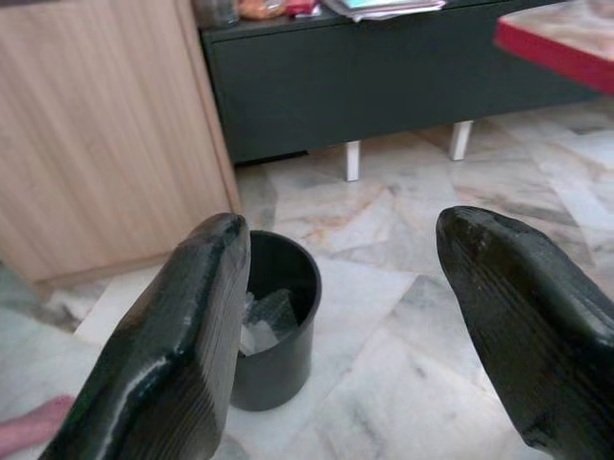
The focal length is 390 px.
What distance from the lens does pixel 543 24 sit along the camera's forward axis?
0.318 m

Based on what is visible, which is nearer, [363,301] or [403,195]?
[363,301]

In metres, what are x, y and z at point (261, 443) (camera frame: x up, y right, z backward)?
(-0.421, -0.086, -0.758)

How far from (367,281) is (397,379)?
270 millimetres

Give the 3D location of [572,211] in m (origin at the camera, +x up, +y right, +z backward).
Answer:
(0.054, 0.799, -1.147)

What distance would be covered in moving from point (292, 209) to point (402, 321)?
20.21 inches

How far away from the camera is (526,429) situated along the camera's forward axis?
70mm

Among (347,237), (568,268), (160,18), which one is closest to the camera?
(568,268)

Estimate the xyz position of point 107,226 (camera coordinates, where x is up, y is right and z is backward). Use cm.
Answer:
(0.6, -48.5, -94.8)

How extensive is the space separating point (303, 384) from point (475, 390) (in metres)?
0.358

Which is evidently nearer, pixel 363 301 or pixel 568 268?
pixel 568 268

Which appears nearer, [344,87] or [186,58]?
[186,58]

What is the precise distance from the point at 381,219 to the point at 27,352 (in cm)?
100.2

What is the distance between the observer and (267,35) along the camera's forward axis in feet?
2.915

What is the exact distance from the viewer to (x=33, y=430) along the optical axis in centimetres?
79.0

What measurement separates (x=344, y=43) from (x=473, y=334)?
970 mm

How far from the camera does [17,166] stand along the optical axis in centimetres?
80.7

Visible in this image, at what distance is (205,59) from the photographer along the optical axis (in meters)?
0.908

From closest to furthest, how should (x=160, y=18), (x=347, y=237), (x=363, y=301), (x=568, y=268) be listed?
(x=568, y=268) < (x=160, y=18) < (x=363, y=301) < (x=347, y=237)

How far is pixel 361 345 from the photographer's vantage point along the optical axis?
2.922 feet

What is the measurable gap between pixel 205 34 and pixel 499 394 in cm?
95.8

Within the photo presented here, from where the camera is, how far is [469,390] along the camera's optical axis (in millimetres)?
801

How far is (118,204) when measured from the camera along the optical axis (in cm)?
91.5
